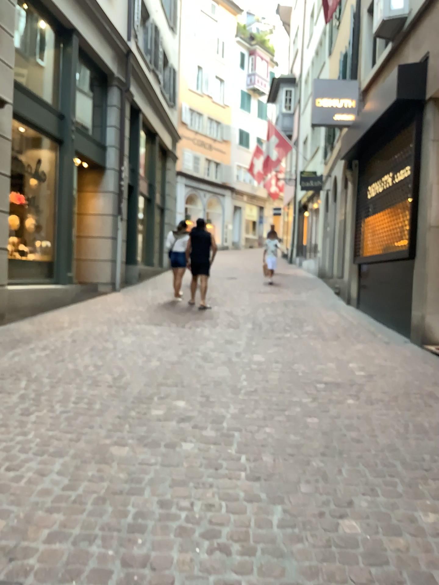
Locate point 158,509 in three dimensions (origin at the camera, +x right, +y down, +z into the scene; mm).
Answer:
(-281, 1033, 2279)

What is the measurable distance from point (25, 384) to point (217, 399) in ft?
5.25

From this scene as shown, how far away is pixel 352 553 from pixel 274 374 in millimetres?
2517

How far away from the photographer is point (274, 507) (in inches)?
91.3

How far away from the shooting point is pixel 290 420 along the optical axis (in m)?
3.43

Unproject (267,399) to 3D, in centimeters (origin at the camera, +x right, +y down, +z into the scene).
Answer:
(38, 89, 385)

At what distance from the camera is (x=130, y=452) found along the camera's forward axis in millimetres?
2867

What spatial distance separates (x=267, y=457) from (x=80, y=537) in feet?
3.83

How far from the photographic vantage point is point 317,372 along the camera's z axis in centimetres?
459

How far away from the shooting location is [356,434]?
126 inches

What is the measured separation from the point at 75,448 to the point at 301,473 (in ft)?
4.34

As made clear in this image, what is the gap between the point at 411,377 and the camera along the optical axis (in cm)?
450

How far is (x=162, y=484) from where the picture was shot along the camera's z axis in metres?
2.51

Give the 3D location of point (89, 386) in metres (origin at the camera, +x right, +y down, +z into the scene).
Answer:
(-1.07, 0.82, 4.06)

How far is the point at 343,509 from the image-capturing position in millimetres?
2311

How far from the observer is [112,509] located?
2.27 meters
